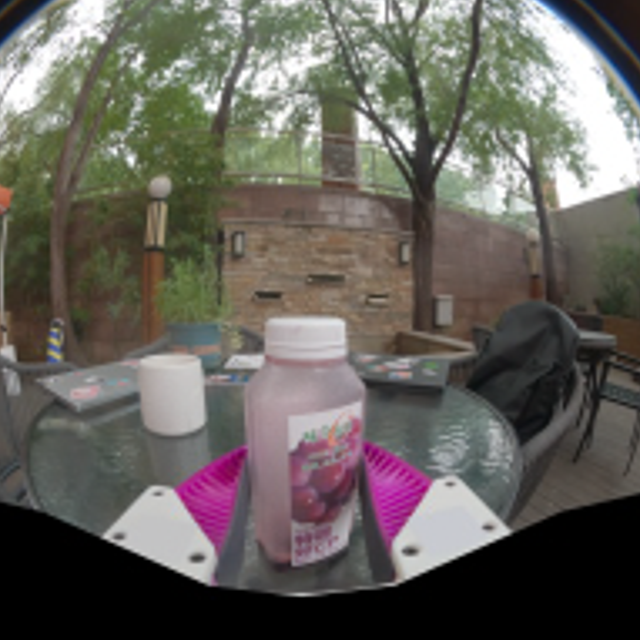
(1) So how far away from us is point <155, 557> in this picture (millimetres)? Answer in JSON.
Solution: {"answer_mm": 49}
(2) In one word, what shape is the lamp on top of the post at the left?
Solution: Round
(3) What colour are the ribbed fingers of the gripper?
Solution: Bright magenta pink
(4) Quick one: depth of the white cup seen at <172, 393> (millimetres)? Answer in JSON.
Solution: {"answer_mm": 321}
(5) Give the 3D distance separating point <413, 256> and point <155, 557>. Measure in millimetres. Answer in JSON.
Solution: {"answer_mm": 4250}
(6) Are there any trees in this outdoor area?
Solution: Yes, several leafy trees stand around the patio.
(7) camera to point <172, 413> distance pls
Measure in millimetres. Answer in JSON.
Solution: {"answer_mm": 320}
